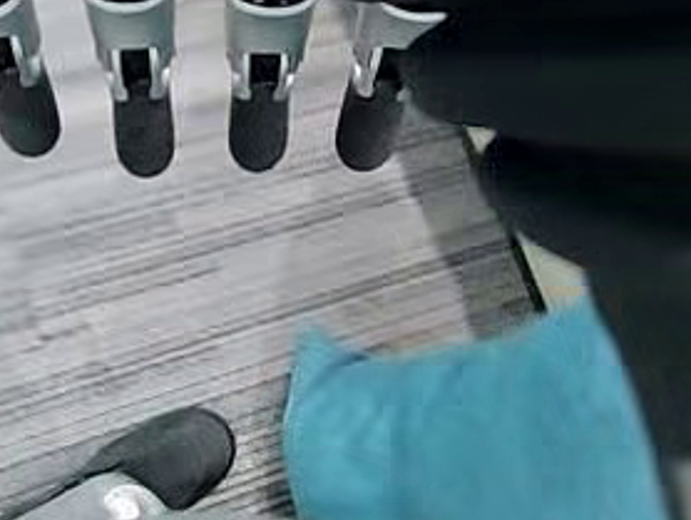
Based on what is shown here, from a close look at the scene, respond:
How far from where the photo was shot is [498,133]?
7.2cm

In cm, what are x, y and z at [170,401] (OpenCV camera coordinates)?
(-12.8, 10.4, 55.1)

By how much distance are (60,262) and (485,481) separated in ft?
1.142

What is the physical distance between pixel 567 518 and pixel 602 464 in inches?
1.14

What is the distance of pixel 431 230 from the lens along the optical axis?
0.641m

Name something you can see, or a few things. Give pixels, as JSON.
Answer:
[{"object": "blue cushion", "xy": [500, 493]}]

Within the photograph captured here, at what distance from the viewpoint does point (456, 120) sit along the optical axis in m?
0.076

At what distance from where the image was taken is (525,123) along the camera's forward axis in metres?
0.067

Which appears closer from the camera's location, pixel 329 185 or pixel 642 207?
pixel 642 207

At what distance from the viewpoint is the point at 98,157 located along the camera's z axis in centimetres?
59.7

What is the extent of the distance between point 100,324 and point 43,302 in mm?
46

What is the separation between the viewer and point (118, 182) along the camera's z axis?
0.595 m

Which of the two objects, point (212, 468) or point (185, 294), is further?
point (185, 294)

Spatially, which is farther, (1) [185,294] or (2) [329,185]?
(2) [329,185]

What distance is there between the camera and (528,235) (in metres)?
0.073

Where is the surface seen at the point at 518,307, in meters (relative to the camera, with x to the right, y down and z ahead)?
(0.133, 0.038, 0.635)

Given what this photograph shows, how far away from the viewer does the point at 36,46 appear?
0.144m
